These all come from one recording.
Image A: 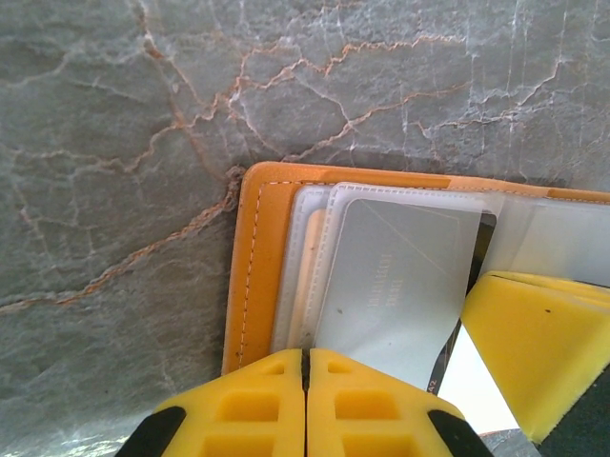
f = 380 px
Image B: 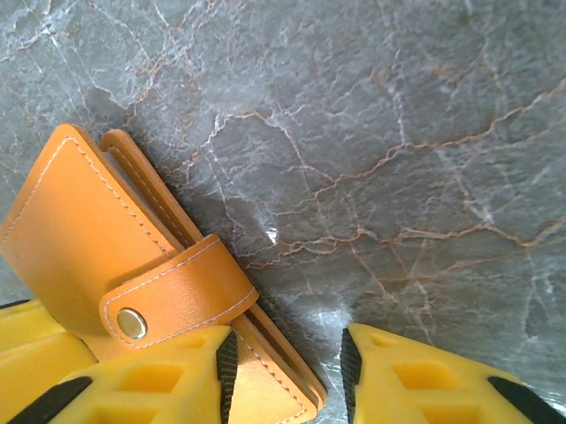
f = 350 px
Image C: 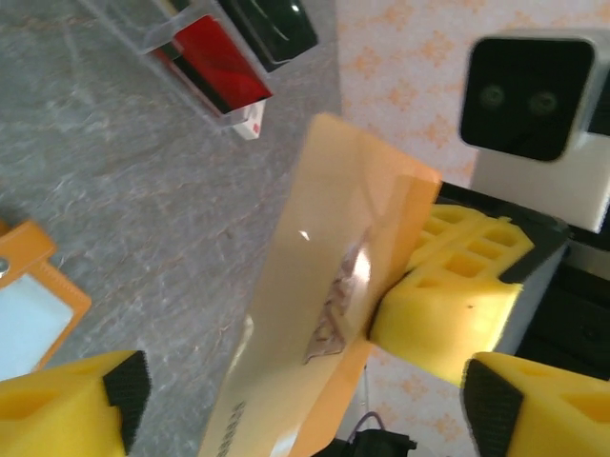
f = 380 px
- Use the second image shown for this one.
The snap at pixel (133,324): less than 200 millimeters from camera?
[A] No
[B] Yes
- B
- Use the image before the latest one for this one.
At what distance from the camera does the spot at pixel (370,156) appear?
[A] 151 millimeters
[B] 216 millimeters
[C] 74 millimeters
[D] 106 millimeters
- C
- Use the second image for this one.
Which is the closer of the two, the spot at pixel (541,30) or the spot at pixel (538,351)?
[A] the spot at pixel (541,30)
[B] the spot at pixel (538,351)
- A
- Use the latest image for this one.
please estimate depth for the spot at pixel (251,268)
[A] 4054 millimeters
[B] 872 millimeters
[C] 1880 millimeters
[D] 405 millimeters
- D
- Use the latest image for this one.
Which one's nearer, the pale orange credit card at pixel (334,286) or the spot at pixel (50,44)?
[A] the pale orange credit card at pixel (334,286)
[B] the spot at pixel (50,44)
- A
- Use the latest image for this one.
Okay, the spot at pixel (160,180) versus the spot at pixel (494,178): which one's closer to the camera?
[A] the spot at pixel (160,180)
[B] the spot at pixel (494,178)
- B
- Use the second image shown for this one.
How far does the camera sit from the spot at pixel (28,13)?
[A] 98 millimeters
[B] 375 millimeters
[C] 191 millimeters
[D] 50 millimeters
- A
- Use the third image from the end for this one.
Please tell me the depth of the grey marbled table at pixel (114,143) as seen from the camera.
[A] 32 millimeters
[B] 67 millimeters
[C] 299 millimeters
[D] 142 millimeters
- B
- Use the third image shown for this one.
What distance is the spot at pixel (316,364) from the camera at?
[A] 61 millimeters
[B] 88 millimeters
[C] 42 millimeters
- B
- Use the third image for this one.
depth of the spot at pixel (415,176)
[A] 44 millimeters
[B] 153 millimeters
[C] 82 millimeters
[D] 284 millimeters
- C
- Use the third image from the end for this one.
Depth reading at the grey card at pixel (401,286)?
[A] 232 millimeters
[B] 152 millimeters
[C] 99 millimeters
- C
